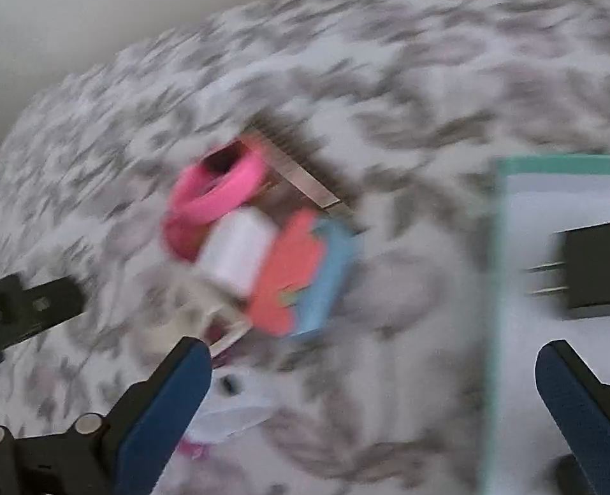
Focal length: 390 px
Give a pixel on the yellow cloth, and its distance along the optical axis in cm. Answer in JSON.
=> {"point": null, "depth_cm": null}
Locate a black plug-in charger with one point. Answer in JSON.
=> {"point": [608, 267]}
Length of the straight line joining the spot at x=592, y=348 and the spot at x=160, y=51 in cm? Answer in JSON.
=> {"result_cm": 55.5}
